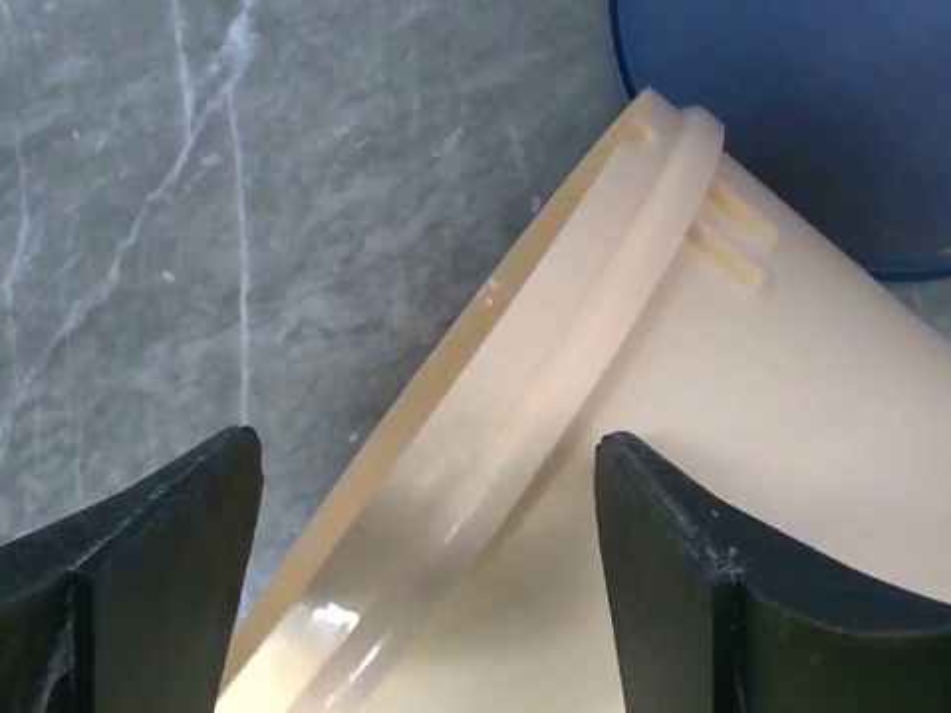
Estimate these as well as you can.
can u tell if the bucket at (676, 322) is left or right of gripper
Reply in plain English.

Relative to the end effector, the bucket at (676, 322) falls on the right.

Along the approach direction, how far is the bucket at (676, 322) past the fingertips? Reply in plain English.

The fingertips would draw level with the bucket at (676, 322) after a forward move of 32 millimeters.

